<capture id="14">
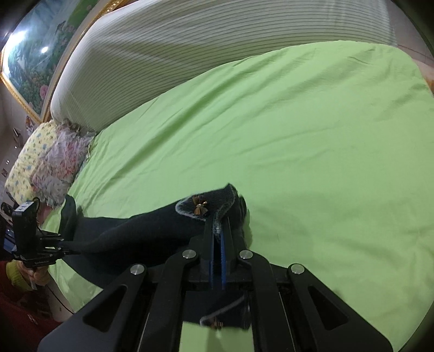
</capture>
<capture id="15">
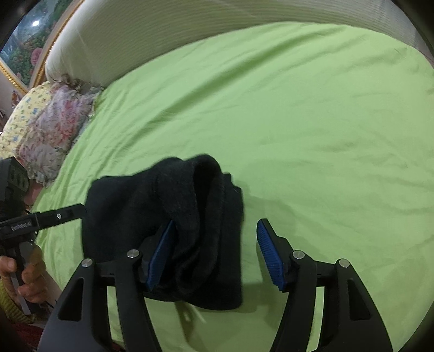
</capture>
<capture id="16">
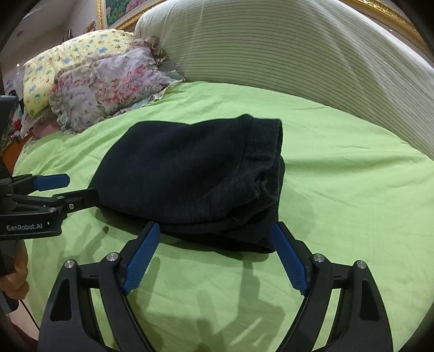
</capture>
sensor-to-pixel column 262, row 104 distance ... 32.7 cm.
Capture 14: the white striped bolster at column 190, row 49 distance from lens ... 31.6 cm.
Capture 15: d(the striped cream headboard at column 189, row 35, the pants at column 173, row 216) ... 44.8 cm.
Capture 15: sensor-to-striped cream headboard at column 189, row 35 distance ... 31.2 cm.
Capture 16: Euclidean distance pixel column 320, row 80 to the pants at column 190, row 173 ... 37.2 cm.
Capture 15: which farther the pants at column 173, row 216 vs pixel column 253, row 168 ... Pixel column 253, row 168.
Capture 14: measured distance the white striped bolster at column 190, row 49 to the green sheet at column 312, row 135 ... 35.0 cm.
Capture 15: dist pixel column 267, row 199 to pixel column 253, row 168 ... 3.9 cm.
